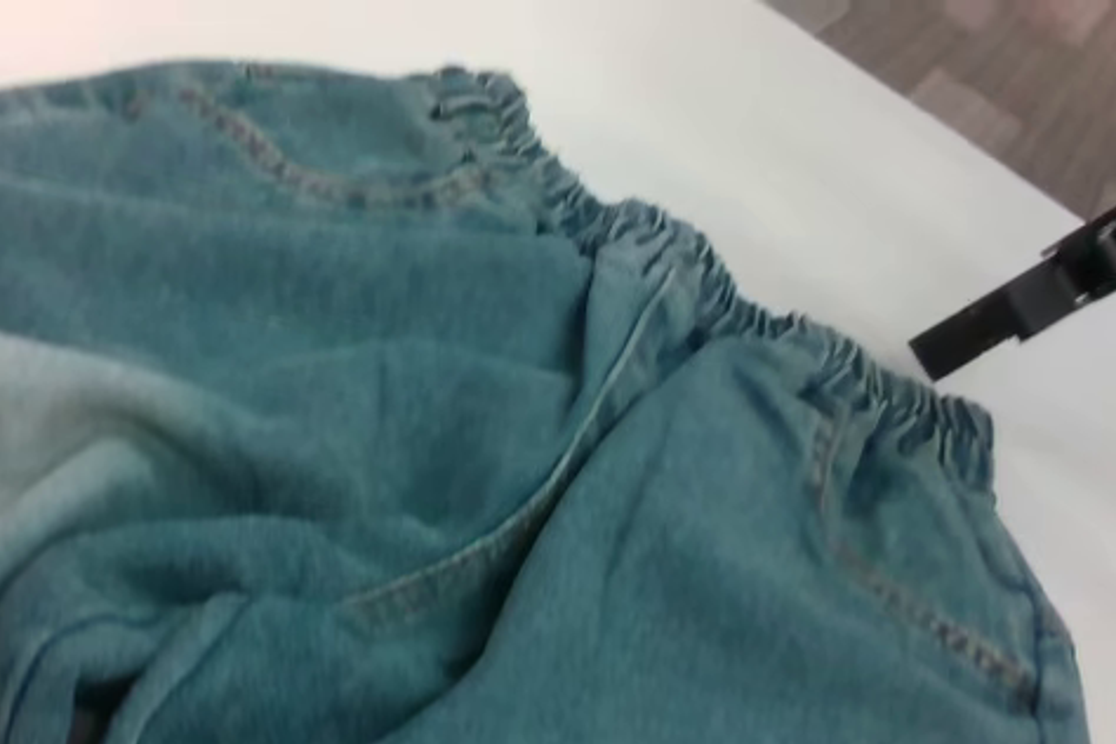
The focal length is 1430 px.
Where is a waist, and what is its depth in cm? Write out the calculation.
Pixel: (674, 269)
Opposite edges: (431, 98), (987, 486)
Size in pixels = sqrt((987 - 431)**2 + (486 - 98)**2) = 678 px
True size ~ 21.7 cm
Depth = focal length * true size / size in pixels = 1430 * 21.7 / 678 = 45.8 cm
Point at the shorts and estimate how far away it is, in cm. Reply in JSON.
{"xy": [323, 592], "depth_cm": 31.2}
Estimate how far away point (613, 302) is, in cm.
41.3
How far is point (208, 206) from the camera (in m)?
0.409
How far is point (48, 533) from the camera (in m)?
0.289
